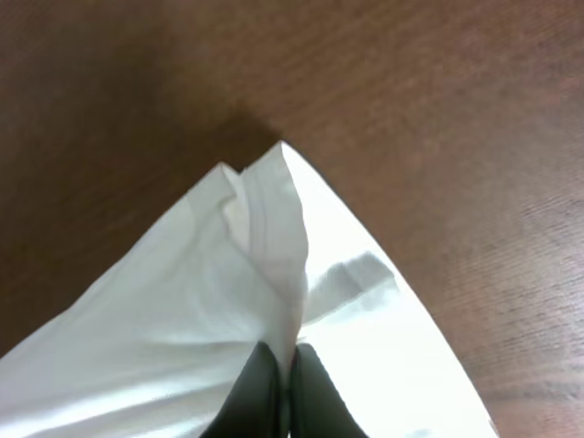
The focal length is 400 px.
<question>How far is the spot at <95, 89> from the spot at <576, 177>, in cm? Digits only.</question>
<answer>22.5</answer>
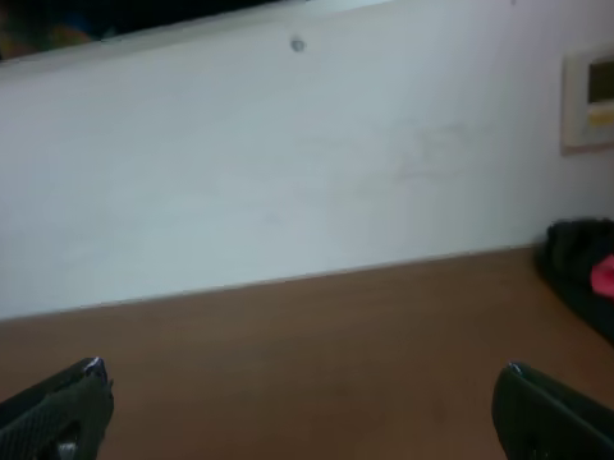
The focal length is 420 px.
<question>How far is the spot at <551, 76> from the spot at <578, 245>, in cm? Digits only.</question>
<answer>23.0</answer>
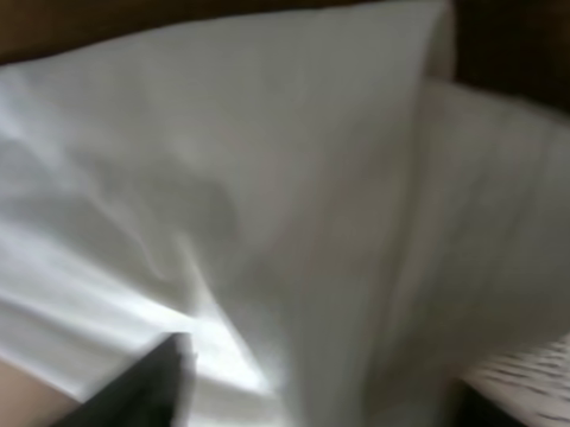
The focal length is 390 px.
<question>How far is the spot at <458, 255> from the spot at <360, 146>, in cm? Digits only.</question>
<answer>4.0</answer>
